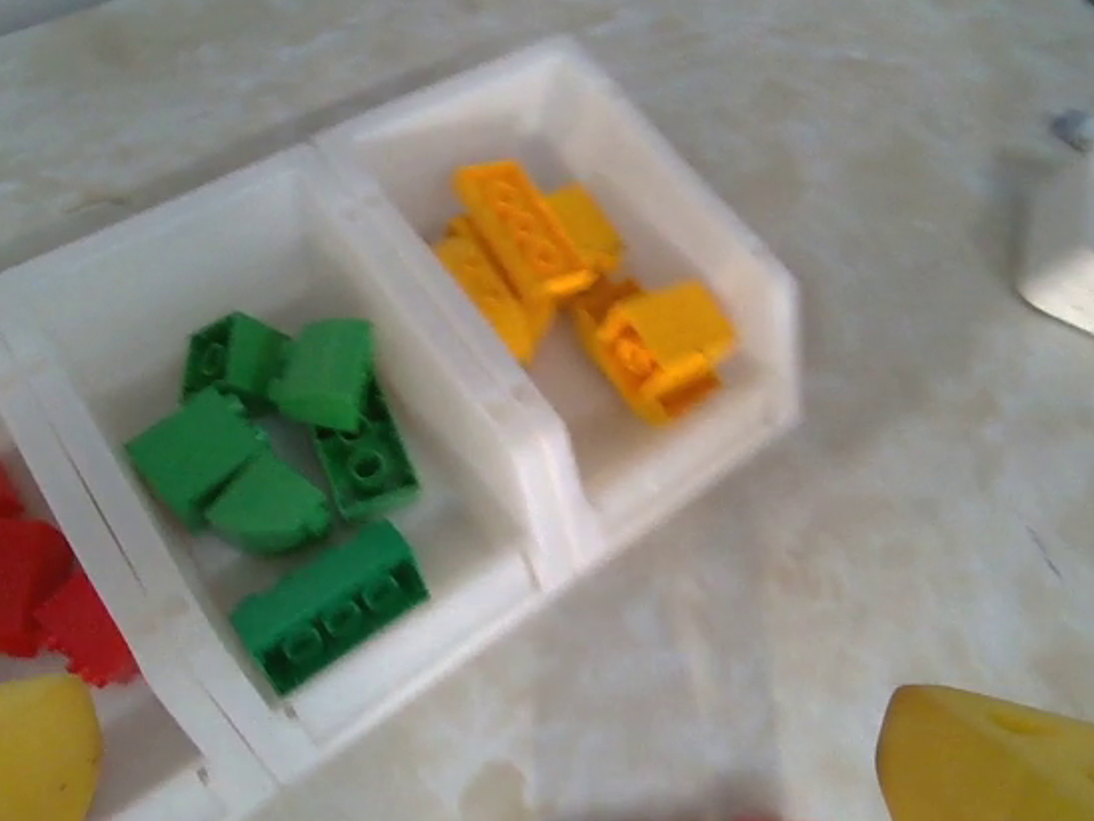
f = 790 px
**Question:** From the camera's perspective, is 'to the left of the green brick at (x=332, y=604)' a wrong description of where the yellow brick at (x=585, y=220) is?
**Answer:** Yes

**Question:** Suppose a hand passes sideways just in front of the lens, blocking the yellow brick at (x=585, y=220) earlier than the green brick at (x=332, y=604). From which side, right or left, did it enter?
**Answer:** Right

